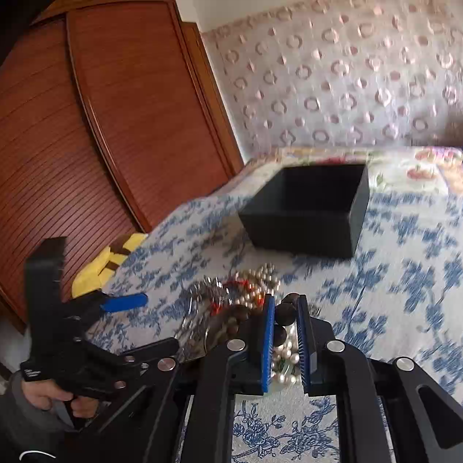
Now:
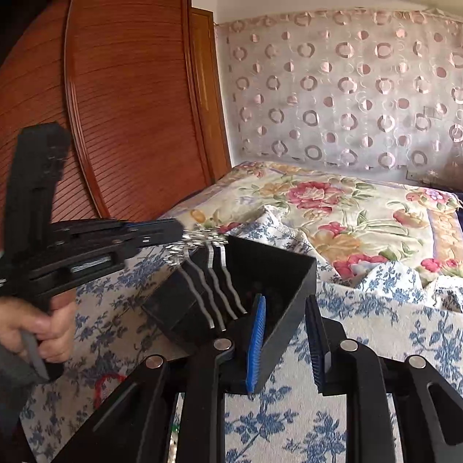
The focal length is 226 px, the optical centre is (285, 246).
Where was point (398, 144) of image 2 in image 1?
[398, 115]
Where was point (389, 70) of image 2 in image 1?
[375, 47]
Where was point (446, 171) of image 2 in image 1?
[447, 132]
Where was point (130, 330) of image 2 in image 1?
[215, 258]
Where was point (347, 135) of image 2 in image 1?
[349, 114]
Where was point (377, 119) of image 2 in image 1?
[374, 95]
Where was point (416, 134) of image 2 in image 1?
[412, 102]
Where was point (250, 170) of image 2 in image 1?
[268, 158]
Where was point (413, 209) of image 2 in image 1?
[424, 166]
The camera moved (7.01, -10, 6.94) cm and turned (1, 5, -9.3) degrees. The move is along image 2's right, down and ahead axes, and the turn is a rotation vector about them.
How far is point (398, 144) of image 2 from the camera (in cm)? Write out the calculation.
Same point in image 1: (398, 115)
Lens distortion: too large to triangulate
Estimated depth ~ 155.0 cm
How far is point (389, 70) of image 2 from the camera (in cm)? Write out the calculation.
Same point in image 1: (375, 47)
Lens distortion: too large to triangulate
Estimated depth ~ 119.4 cm
